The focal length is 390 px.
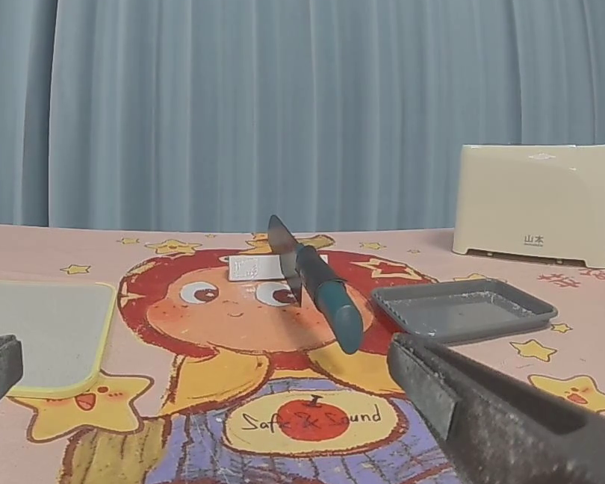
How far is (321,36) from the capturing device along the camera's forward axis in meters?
1.104

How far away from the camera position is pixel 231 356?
0.288m

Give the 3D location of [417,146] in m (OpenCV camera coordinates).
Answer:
(0.384, -0.299, 1.276)

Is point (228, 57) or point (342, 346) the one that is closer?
point (342, 346)

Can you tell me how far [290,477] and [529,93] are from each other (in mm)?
1545

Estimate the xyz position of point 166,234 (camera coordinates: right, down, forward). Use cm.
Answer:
(-22.6, -0.7, 63.8)

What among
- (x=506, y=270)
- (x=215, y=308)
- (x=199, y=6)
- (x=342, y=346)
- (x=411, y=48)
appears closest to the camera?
(x=342, y=346)

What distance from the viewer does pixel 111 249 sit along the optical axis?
0.520 metres

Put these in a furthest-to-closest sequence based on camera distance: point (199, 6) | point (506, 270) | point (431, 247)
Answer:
point (199, 6) → point (431, 247) → point (506, 270)

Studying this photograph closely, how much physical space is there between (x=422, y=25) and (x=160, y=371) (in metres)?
1.322

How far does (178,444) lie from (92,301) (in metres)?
0.205

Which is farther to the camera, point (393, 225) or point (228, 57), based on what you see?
point (393, 225)

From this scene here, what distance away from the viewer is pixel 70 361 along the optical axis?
0.237 m

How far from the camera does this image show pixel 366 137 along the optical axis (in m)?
1.213

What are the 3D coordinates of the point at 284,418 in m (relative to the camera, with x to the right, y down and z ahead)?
(-0.007, 0.102, 0.225)

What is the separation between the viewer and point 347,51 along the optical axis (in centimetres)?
114.6

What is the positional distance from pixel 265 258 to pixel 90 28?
3.283 feet

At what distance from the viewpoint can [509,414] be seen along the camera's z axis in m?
0.072

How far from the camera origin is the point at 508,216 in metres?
0.546

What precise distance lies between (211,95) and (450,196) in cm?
85.1

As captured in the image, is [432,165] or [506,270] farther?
[432,165]

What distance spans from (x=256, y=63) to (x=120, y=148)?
483 mm

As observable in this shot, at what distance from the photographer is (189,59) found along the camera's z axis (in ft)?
3.341
